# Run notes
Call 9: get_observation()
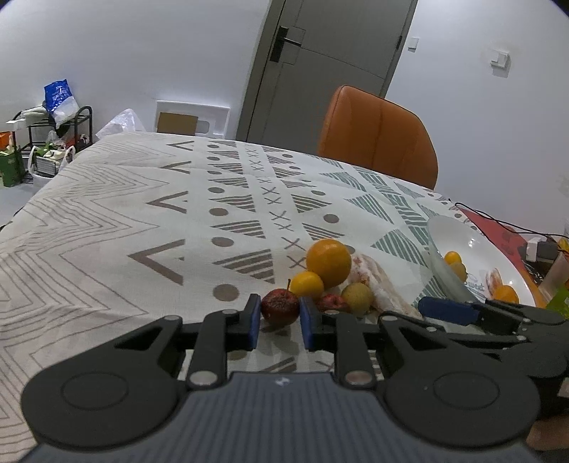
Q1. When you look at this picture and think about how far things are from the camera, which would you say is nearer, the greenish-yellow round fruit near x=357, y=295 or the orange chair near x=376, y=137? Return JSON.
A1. {"value": "greenish-yellow round fruit"}

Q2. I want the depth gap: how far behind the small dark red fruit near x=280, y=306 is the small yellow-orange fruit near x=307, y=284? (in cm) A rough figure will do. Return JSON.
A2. {"value_cm": 4}

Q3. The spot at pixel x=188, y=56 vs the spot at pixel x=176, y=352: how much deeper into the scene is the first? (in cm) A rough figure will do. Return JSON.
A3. {"value_cm": 112}

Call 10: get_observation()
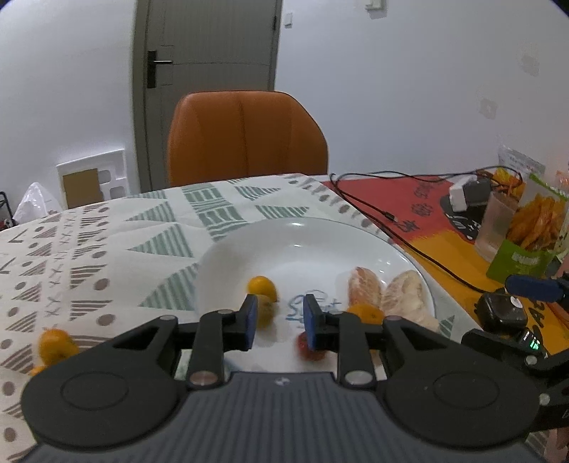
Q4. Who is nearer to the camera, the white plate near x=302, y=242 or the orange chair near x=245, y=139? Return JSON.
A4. {"value": "white plate"}

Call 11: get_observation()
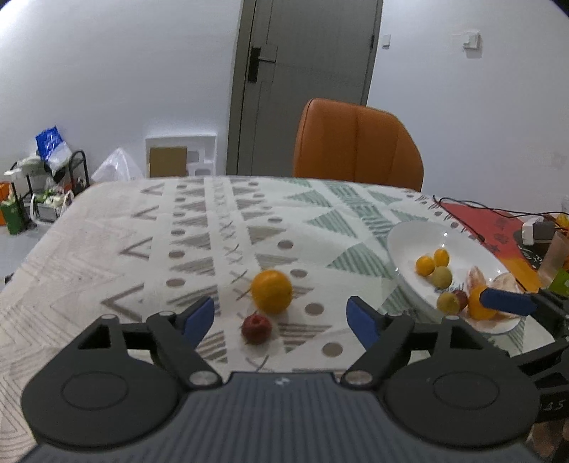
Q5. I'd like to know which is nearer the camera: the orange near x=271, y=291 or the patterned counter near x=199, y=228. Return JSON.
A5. {"value": "orange"}

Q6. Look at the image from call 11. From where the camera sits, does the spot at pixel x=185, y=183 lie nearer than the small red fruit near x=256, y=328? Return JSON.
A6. {"value": false}

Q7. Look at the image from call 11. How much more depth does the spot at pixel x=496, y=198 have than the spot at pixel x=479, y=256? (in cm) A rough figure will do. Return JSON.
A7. {"value_cm": 43}

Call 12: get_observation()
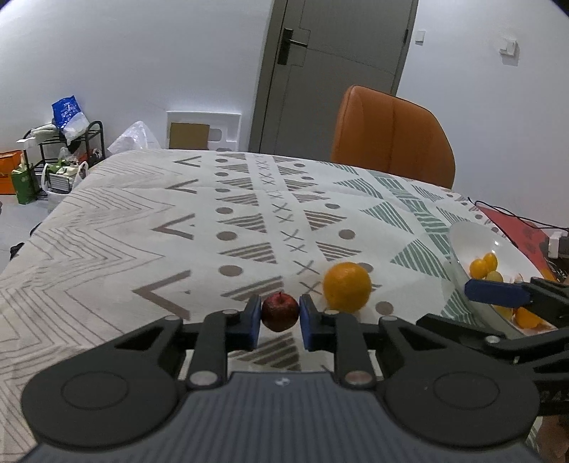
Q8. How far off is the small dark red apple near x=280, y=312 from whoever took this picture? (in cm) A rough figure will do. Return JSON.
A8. {"value_cm": 13}

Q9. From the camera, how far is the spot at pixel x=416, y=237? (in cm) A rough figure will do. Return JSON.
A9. {"value_cm": 31}

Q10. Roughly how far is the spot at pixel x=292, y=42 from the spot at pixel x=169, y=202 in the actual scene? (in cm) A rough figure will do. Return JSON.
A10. {"value_cm": 146}

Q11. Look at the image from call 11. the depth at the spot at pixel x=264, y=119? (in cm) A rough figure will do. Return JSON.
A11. {"value_cm": 154}

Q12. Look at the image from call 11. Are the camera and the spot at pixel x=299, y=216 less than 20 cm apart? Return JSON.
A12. {"value": false}

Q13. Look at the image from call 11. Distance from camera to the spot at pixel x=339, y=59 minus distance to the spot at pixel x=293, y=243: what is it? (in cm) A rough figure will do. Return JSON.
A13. {"value_cm": 107}

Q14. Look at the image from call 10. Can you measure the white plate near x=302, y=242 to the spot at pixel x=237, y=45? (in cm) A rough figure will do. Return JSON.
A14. {"value_cm": 156}

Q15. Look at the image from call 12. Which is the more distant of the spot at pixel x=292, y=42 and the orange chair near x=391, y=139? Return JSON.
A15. {"value": "spot at pixel x=292, y=42"}

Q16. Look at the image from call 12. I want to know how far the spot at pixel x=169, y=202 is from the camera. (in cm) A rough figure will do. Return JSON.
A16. {"value_cm": 28}

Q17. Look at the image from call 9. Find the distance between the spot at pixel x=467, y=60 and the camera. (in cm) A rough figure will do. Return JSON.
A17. {"value_cm": 83}

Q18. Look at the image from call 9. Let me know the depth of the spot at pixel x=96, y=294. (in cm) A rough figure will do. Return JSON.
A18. {"value_cm": 14}

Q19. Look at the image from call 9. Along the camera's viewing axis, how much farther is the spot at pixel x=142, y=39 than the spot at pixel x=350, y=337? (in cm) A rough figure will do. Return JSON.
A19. {"value_cm": 97}

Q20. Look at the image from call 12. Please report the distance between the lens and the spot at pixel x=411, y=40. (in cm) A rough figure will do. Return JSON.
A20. {"value_cm": 121}

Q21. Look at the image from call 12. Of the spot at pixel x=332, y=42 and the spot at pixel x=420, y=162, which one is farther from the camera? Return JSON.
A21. {"value": "spot at pixel x=332, y=42"}

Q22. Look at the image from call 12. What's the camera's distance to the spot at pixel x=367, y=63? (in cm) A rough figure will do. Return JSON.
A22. {"value_cm": 134}

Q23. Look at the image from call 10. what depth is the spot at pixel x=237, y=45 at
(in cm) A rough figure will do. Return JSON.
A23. {"value_cm": 128}

